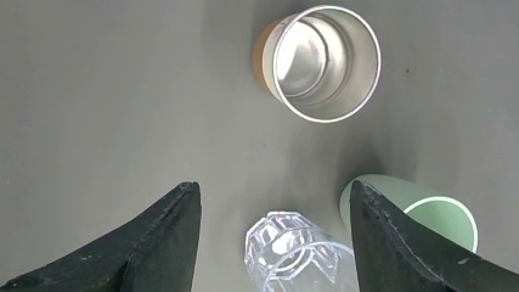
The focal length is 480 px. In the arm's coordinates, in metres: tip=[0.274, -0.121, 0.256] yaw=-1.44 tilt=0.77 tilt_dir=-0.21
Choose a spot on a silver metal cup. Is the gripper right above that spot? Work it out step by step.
Silver metal cup: pixel (317, 57)
Spot straight below the gripper: (184, 112)
Offset right in the image: about 0.110 m
Offset up in the image: about 0.043 m
Image right, in the arm's axes = (cos(yaw), sin(yaw)) = (cos(-1.44), sin(-1.44)) = (0.130, -0.991)
Image up, in the arm's axes = (-sin(yaw), cos(yaw)) = (0.991, 0.130)
Move = offset right * image right + offset up * image up = 0.110 * (0.130, -0.991) + 0.043 * (0.991, 0.130) = (0.057, -0.103) m
Goal = tip + move = (0.274, -0.121) + (0.057, -0.103) = (0.331, -0.224) m
Distance to move = sqrt(0.057^2 + (-0.103)^2) = 0.118 m
Lined up (within 0.02 m)? 0.118 >= 0.02, so no
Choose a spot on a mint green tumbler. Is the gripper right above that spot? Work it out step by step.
Mint green tumbler: pixel (444, 215)
Spot straight below the gripper: (184, 112)
Offset right in the image: about 0.187 m
Offset up in the image: about -0.079 m
Image right, in the arm's axes = (cos(yaw), sin(yaw)) = (cos(-1.44), sin(-1.44)) = (0.130, -0.991)
Image up, in the arm's axes = (-sin(yaw), cos(yaw)) = (0.991, 0.130)
Move = offset right * image right + offset up * image up = 0.187 * (0.130, -0.991) + (-0.079) * (0.991, 0.130) = (-0.054, -0.196) m
Goal = tip + move = (0.274, -0.121) + (-0.054, -0.196) = (0.220, -0.317) m
Distance to move = sqrt((-0.054)^2 + (-0.196)^2) = 0.203 m
Lined up (within 0.02 m)? 0.203 >= 0.02, so no
